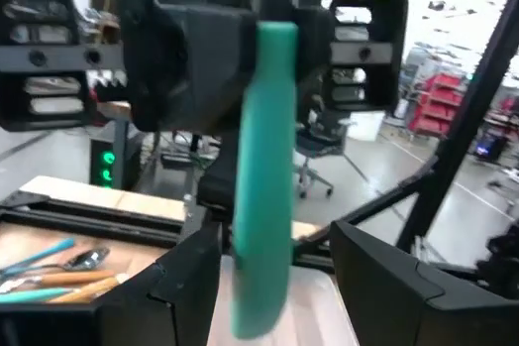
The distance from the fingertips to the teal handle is 3.0 centimetres.
